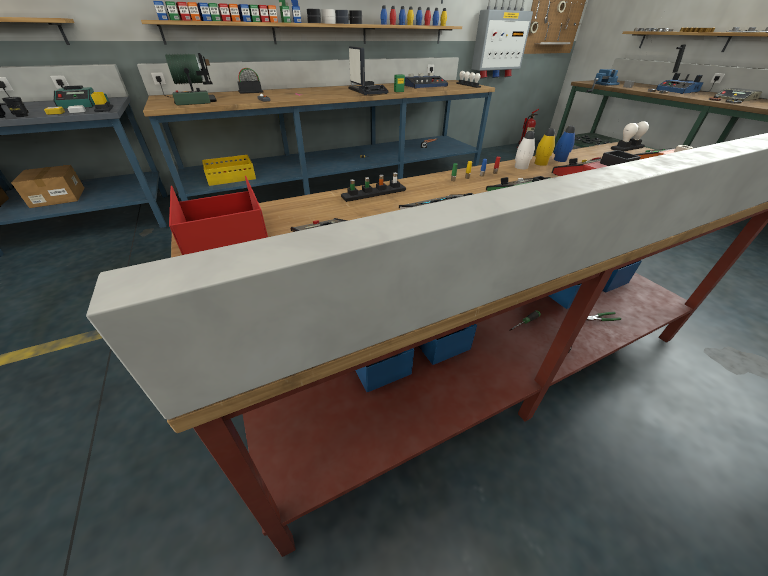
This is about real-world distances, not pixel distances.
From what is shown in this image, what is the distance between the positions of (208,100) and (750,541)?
12.267 ft

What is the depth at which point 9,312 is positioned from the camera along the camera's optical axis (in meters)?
1.936

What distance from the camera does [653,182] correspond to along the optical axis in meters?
0.729

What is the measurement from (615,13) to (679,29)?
2.675 ft

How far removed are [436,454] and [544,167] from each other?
1305mm

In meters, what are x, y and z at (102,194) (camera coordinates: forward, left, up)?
(2.683, 2.324, 0.772)

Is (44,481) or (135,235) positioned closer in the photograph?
(44,481)

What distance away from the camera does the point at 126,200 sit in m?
2.596

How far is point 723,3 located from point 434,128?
9.635 ft

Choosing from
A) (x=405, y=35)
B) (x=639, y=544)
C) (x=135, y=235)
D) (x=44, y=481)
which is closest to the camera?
(x=639, y=544)

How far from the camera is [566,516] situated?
3.786 ft

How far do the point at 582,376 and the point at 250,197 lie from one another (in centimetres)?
169.6

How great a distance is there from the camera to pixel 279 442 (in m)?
1.096

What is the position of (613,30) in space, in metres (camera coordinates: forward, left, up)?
(4.021, -2.840, 3.187)

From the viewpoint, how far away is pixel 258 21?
2.703 metres

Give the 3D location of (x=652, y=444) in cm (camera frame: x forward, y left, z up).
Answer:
(136.0, -112.4, -65.5)

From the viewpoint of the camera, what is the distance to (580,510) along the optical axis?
1.169m

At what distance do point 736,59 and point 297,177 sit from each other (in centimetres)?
443.5

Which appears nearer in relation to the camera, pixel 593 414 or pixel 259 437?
pixel 259 437

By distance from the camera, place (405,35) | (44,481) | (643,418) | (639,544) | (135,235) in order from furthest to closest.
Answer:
(405,35), (135,235), (643,418), (44,481), (639,544)

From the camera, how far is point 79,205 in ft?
8.250

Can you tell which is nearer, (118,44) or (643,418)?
(643,418)

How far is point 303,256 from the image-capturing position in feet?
1.469
